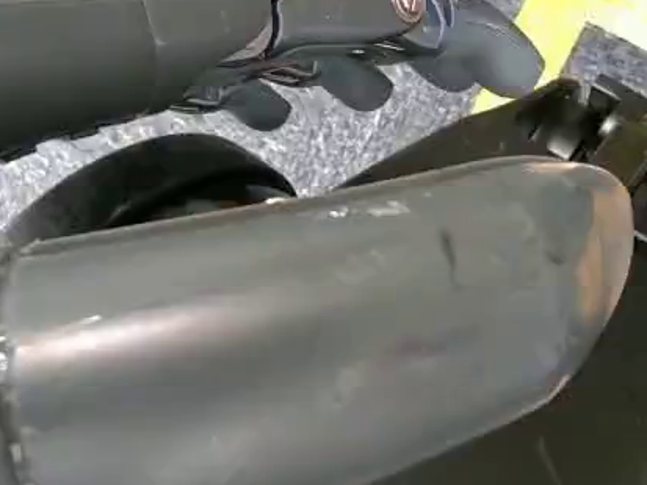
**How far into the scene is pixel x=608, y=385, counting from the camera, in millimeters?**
132 millimeters

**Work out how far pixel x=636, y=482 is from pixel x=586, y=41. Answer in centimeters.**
56.1 centimeters

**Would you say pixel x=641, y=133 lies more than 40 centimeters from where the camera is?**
no

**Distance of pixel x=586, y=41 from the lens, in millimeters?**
596 millimeters

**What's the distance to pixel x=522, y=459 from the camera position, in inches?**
4.6 inches

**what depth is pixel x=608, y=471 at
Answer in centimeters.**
11.7 centimeters

